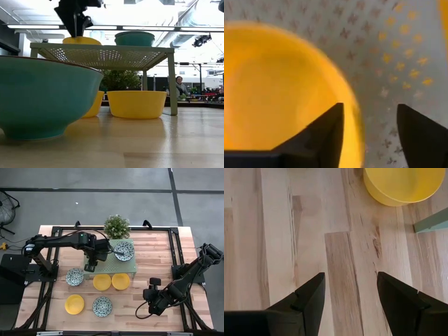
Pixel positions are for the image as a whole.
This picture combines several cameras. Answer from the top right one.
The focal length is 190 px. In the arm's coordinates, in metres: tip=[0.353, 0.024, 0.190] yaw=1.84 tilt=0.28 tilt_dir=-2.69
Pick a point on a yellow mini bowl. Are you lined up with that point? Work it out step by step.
Yellow mini bowl: pixel (255, 91)
Going straight down, the gripper lands at: (373, 103)
Error right in the picture ≈ -0.084 m
Error up in the picture ≈ 0.010 m
Picture right, in the arm's axes = (cos(yaw), sin(yaw)) = (cos(1.84), sin(1.84)) = (-0.266, 0.964)
Picture up, in the arm's axes = (-sin(yaw), cos(yaw)) = (-0.964, -0.266)
Move = error right * picture right + error up * picture up = -0.084 * (-0.266, 0.964) + 0.010 * (-0.964, -0.266) = (0.013, -0.084) m
Goal = tip + move = (0.353, 0.024) + (0.013, -0.084) = (0.366, -0.060) m
Length of the move = sqrt(0.013^2 + (-0.084)^2) = 0.085 m
Lined up (within 0.02 m)? 0.085 >= 0.02, so no
